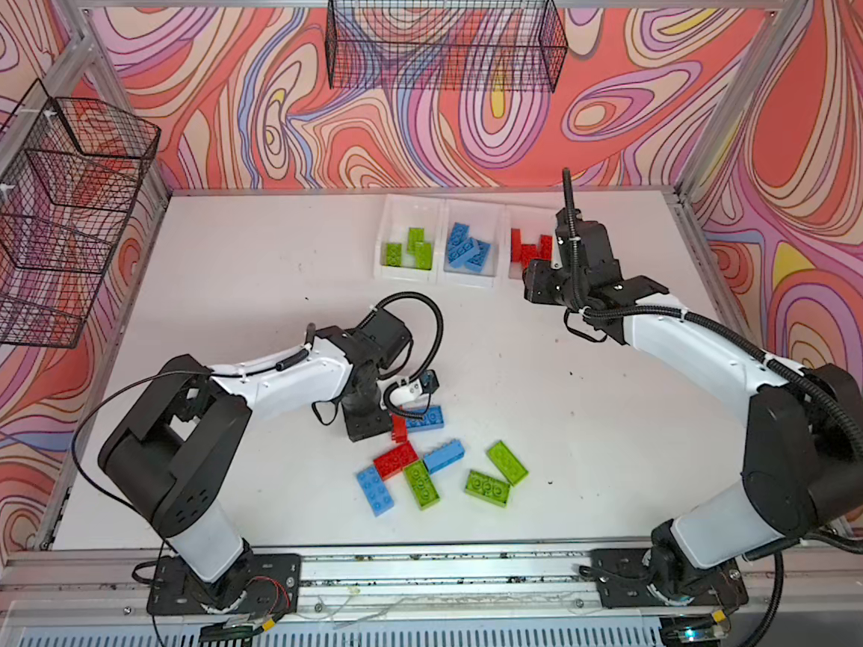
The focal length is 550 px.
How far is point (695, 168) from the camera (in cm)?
122.6
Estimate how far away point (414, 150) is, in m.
1.212
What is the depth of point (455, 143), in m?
1.201
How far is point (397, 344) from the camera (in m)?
0.761
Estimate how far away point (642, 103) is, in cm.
112.9
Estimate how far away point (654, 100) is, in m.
1.125
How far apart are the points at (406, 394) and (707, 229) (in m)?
0.831
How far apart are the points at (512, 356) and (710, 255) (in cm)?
55.5
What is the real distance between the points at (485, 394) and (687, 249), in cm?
56.4
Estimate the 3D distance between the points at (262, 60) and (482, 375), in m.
0.715
